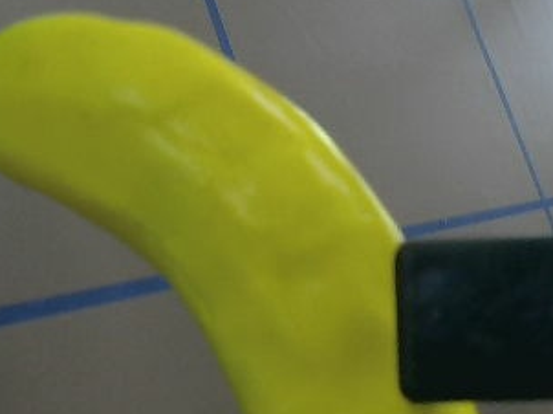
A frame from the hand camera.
The depth gap between the spot at pixel (x=86, y=88) and the farther spot at pixel (x=169, y=0) is 475 mm.
distance from the spot at pixel (x=293, y=52) to the spot at pixel (x=86, y=88) is roughly 564 mm
Measured in 3D, the distance from the spot at pixel (x=345, y=108) to the spot at pixel (x=524, y=218) is 260 mm.
Going straight from the spot at pixel (x=169, y=0) to the spot at pixel (x=231, y=189) covers 507 mm.
The range from the camera to the spot at pixel (x=345, y=108) is 708 mm.
From where the picture was taken, the spot at pixel (x=231, y=189) is about 129 mm away.
For the spot at pixel (x=524, y=218) versus the spot at pixel (x=171, y=90), closer to the camera is the spot at pixel (x=171, y=90).
